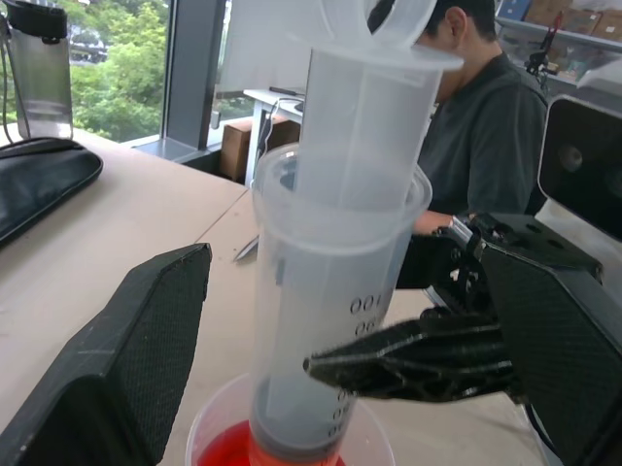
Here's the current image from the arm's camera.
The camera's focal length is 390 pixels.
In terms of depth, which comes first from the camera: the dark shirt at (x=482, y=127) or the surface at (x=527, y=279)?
The surface at (x=527, y=279)
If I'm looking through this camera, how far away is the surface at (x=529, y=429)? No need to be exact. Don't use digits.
Thirteen inches
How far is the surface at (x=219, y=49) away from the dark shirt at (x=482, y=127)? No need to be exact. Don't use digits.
Twenty-seven inches
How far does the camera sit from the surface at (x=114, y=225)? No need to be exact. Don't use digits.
Sixteen inches
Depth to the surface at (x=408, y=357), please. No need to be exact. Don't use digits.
Four inches
